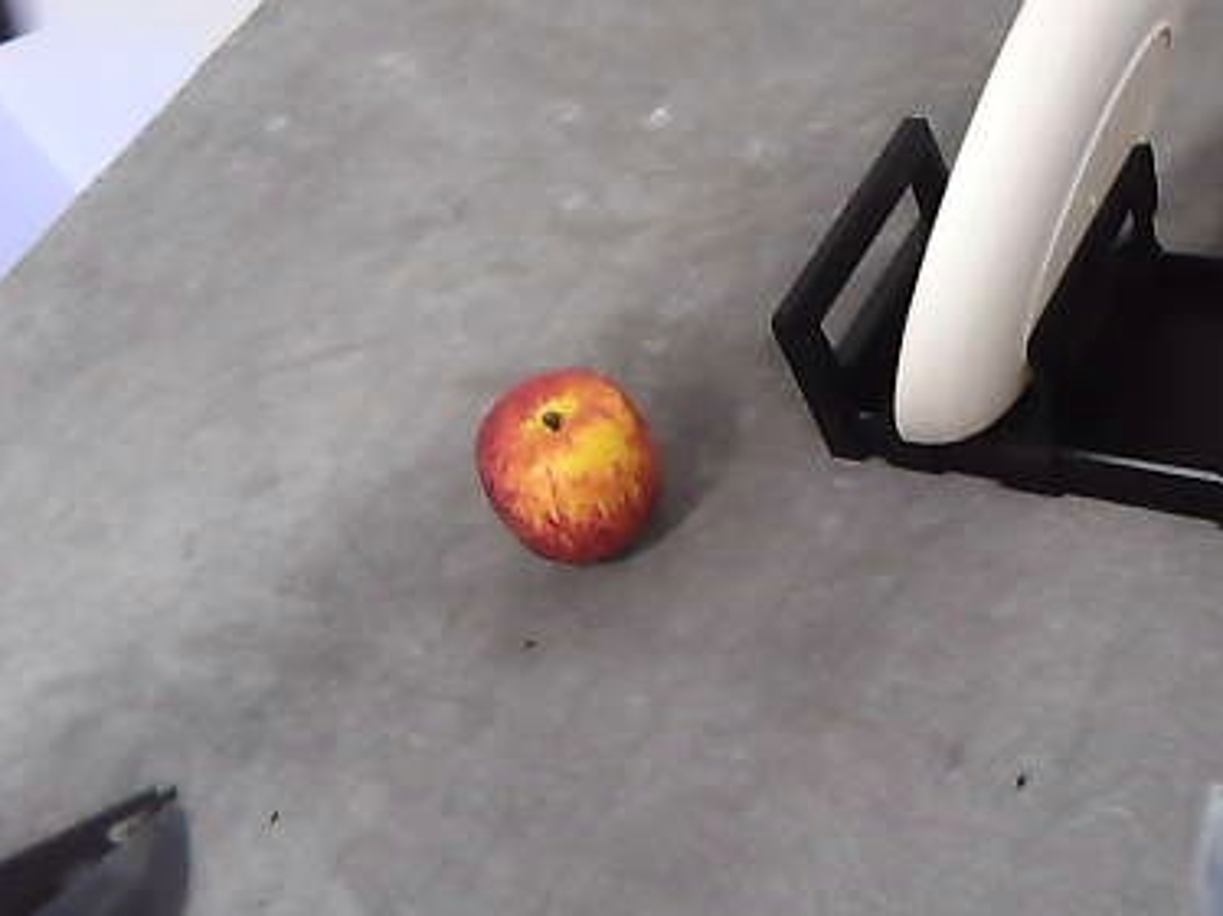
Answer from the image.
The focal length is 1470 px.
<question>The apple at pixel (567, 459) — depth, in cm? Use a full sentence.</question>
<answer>The camera sees the apple at pixel (567, 459) at a depth of 56.6cm.</answer>
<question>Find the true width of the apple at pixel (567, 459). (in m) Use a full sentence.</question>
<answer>The span of the apple at pixel (567, 459) from edge to edge is 0.079m.</answer>
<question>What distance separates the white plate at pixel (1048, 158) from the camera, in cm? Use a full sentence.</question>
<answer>The camera sees the white plate at pixel (1048, 158) at a depth of 42.3cm.</answer>
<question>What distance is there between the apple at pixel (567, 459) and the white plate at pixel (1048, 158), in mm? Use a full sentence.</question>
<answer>The actual distance between the apple at pixel (567, 459) and the white plate at pixel (1048, 158) is close to 224mm.</answer>
